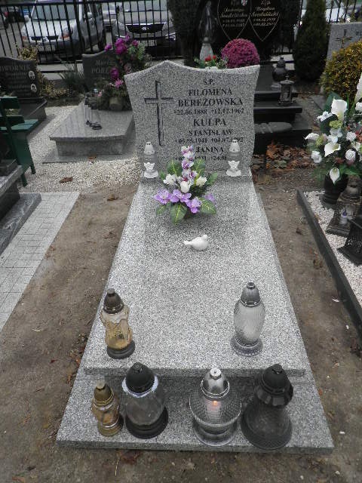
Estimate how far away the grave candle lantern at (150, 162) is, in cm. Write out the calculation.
Edges: (150, 141), (150, 179)
Actual size ≈ 28.3 cm
Apparent size = 179 − 141 = 38 px
Focal length ≈ 380 px
Distance = focal length × actual size / apparent size = 380 × 28.3 / 38 = 283.0 cm
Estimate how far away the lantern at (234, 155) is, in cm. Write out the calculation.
Edges: (234, 139), (234, 177)
Actual size ≈ 28.3 cm
Apparent size = 177 − 139 = 38 px
Distance = focal length × actual size / apparent size = 380 × 28.3 / 38 = 283.0 cm
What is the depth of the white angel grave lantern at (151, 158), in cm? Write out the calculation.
Edges: (150, 141), (150, 179)
Actual size ≈ 28.5 cm
Apparent size = 179 − 141 = 38 px
Distance = focal length × actual size / apparent size = 380 × 28.5 / 38 = 285.0 cm
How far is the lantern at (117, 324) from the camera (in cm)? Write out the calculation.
Edges: (109, 288), (122, 359)
Actual size ≈ 28.2 cm
Apparent size = √((122 − 109)² + (359 − 288)²) = 72 px
Distance = focal length × actual size / apparent size = 380 × 28.2 / 72 = 148.8 cm
